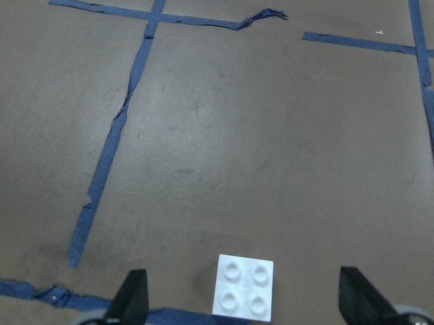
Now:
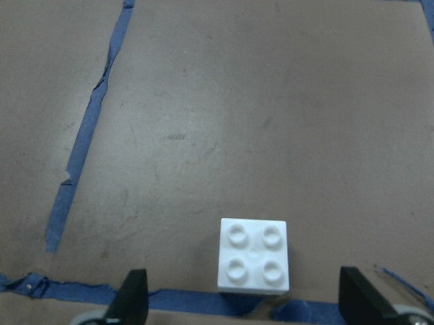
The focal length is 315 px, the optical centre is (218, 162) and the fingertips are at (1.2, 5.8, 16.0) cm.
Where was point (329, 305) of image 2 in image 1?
out of view
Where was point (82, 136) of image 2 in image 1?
[102, 163]
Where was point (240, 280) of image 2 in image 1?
[231, 310]
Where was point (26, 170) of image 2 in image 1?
[53, 192]
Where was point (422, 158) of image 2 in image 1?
[397, 207]
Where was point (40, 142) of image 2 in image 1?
[65, 166]
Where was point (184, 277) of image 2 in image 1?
[184, 300]
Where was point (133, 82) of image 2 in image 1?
[149, 115]
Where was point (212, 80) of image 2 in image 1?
[220, 118]
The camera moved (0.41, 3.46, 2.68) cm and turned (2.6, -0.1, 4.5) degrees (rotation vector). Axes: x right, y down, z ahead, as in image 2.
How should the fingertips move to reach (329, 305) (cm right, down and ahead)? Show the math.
Same point in image 1: out of view, so can't triangulate
Depth by eye ≈ 15.4 cm
Right of the camera = (x − centre x) × depth / focal length = (329 − 218) × 15.4 / 315 = 5.4 cm
Down from the camera = (y − centre y) × depth / focal length = (305 − 162) × 15.4 / 315 = 7.0 cm
Offset = (right, down, depth) − fingertips = (5.4, 7.0, 15.4) − (1.2, 5.8, 16.0) = (4.2, 1.2, -0.6) cm
Between the fingers? maybe
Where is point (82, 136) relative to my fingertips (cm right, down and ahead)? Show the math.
Same point in image 1: (102, 163)
Lens distortion: small
Without the rotation = (102, 163) rotated by (-2.6, 0.1, -4.5) degrees = (103, 186)
Disparity in y = 186 − 136 = 50 px
Pixels from centre = 186 − 162 = 24 px
Depth = (focal length × move down − pixels from centre × move ahead) / disparity = (315 × 3.46 − 24 × 2.68) / 50 = (1089.9 − 64.32) / 50 = 1025.58 / 50 = 20.5 cm
Right of the camera = (x − centre x) × depth / focal length = (82 − 218) × 20.5 / 315 = -8.9 cm
Down from the camera = (y − centre y) × depth / focal length = (136 − 162) × 20.5 / 315 = -1.7 cm
Offset = (right, down, depth) − fingertips = (-8.9, -1.7, 20.5) − (1.2, 5.8, 16.0) = (-10.1, -7.5, 4.5) cm
Between the fingers? no
